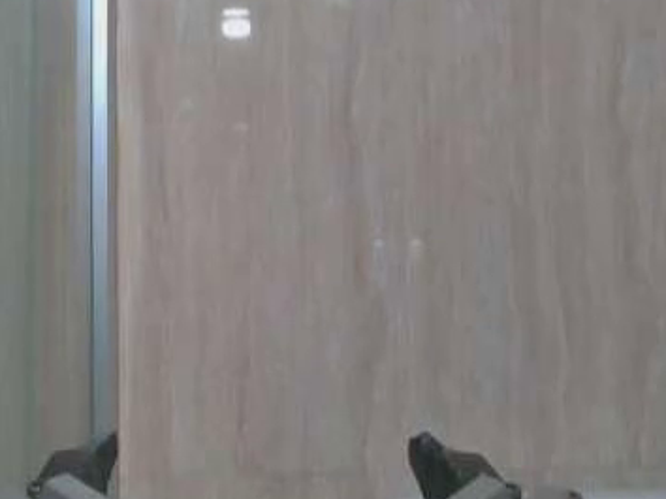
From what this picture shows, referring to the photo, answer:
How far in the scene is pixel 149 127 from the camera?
876 mm

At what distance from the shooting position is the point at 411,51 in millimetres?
942

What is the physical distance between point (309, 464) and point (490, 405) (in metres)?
0.276

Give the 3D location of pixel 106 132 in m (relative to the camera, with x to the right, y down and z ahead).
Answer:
(-0.324, -0.124, 0.835)

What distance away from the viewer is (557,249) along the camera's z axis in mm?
979

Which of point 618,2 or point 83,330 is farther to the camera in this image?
point 618,2

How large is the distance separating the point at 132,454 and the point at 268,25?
51.3cm

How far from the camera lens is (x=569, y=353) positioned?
38.45 inches

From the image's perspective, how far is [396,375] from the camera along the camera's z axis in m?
0.928

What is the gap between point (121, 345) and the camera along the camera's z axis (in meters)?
0.859

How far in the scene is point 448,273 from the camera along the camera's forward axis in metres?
0.935

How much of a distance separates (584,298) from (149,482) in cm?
67.8

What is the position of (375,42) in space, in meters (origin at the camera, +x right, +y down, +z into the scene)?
(0.056, -0.229, 0.934)

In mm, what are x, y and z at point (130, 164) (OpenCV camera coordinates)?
(-299, -93, 869)

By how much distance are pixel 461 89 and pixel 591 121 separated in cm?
19.8

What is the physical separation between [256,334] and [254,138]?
0.707ft

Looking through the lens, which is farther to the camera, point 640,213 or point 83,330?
point 640,213

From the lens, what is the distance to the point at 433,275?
93.1cm

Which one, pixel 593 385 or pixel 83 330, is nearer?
pixel 83 330

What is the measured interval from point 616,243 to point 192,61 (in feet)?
2.176

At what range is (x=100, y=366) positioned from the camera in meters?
0.827
